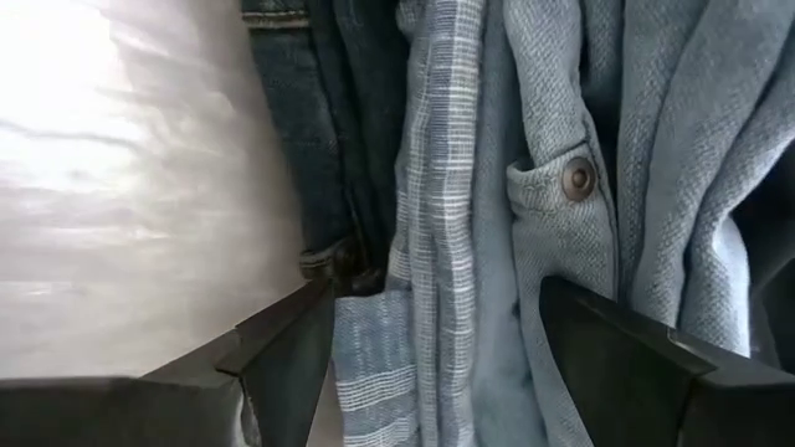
The left-right offset of the metal button near column 578, row 171 with respect to the end effector is 3.0 centimeters right.
For the fingers to line up with the striped cloth near column 404, row 333, the hand should shift 0.9 centimeters left.
